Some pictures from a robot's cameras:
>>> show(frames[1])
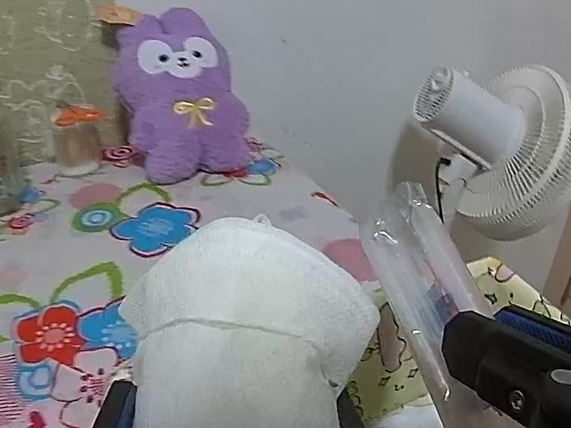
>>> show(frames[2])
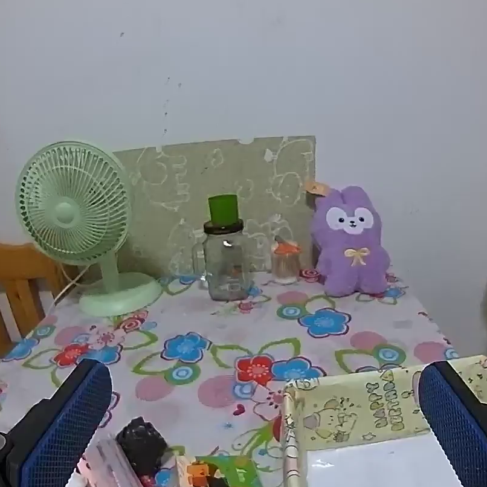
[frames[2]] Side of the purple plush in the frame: right.
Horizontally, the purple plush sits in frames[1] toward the left.
